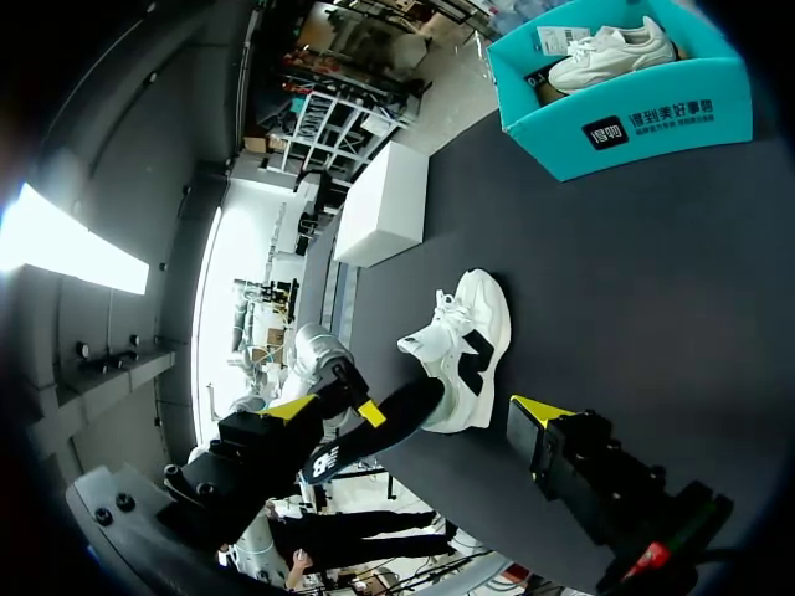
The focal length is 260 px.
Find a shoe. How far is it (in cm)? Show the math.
Position in the image: (460, 348)
Endpoints: (422, 365), (510, 338)
Apparent size = √((510 - 422)² + (365 - 338)²) = 92 px
Actual size ≈ 15.2 cm
Distance = focal length · actual size / apparent size = 260 · 15.2 / 92 = 43.0 cm
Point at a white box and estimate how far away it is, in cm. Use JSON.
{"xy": [381, 222], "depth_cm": 62.5}
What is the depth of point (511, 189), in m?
0.455
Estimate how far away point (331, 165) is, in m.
4.076
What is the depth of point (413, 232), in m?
0.679
